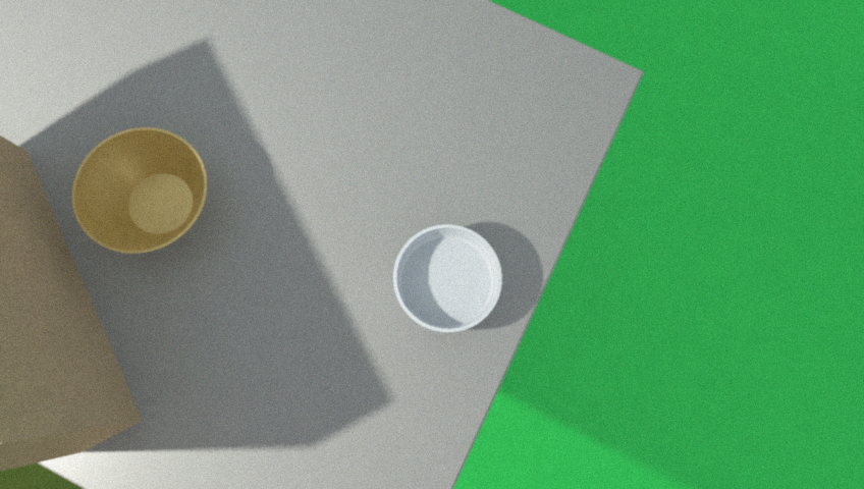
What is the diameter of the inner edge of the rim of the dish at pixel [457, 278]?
8 cm

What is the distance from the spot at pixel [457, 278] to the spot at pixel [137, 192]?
28 cm

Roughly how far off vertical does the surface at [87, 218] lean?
24 degrees

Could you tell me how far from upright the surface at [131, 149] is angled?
30 degrees

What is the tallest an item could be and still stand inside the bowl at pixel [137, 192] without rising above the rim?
4 cm

